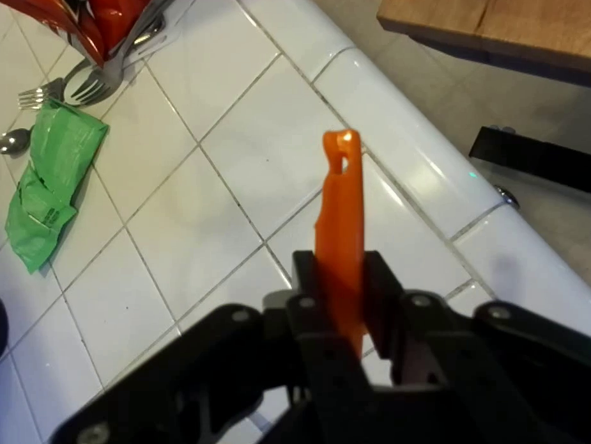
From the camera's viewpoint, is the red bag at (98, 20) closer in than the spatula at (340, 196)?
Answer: Nope.
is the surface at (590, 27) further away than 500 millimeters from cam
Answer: Nope.
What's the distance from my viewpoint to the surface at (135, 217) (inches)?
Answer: 17.3
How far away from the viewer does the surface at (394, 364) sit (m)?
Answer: 0.137
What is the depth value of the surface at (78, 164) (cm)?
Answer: 45.7
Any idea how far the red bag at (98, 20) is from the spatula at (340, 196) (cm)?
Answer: 37.9
